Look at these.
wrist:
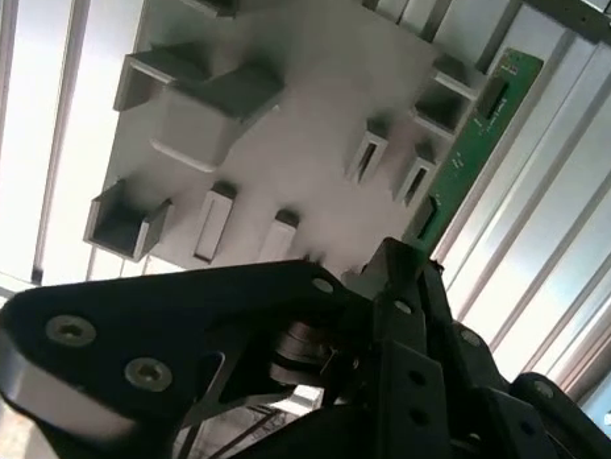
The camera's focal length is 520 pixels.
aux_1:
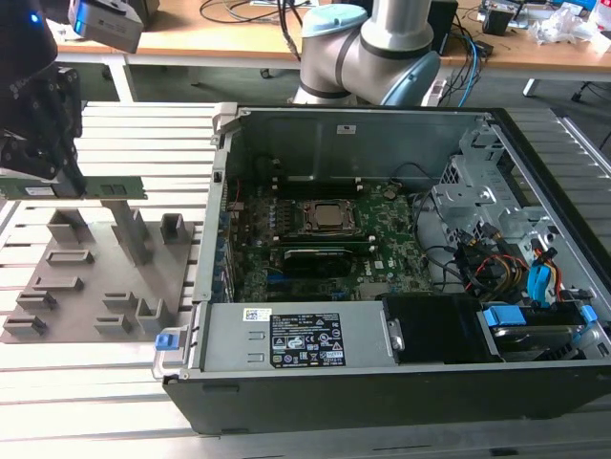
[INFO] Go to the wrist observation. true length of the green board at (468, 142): 6.2 cm
